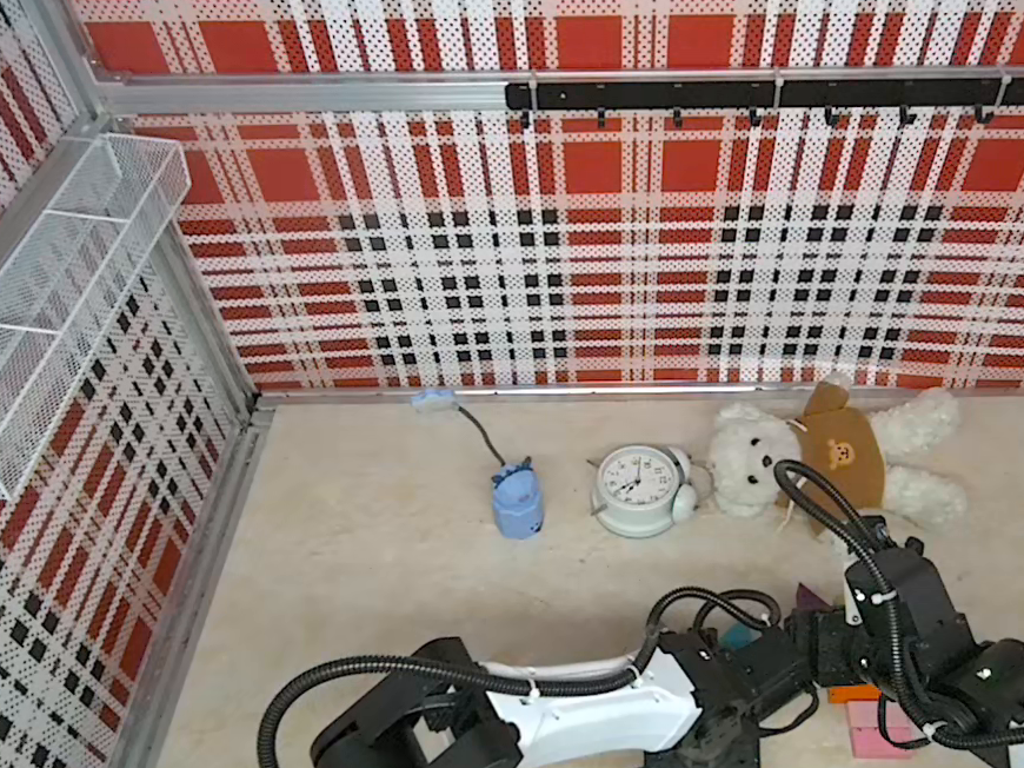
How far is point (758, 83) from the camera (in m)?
0.896
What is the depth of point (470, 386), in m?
1.295
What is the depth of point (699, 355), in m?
1.265
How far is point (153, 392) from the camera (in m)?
1.059
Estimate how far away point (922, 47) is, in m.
0.902
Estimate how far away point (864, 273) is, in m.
1.153
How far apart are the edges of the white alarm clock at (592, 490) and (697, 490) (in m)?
0.130
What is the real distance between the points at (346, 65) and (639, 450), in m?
0.544
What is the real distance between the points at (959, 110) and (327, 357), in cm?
87.5
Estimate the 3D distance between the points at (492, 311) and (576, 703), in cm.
75.5
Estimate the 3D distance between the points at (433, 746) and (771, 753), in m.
0.480
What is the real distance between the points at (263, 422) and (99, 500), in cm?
30.4
